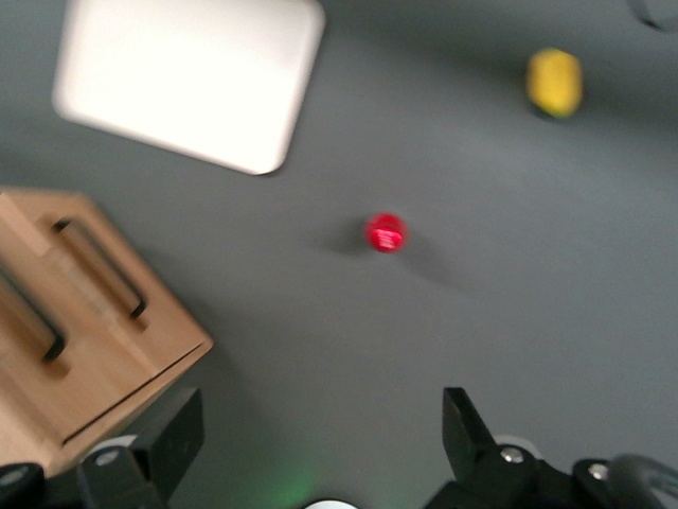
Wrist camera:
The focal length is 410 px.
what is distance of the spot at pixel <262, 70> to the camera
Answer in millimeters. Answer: 628 millimeters
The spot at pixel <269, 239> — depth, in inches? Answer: 26.2 inches
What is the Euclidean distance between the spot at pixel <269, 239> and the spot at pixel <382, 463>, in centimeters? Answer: 43.5 centimeters
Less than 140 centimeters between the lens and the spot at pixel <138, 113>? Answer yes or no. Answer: yes
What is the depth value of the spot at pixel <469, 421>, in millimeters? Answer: 113 millimeters
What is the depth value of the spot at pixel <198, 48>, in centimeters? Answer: 63.1 centimeters
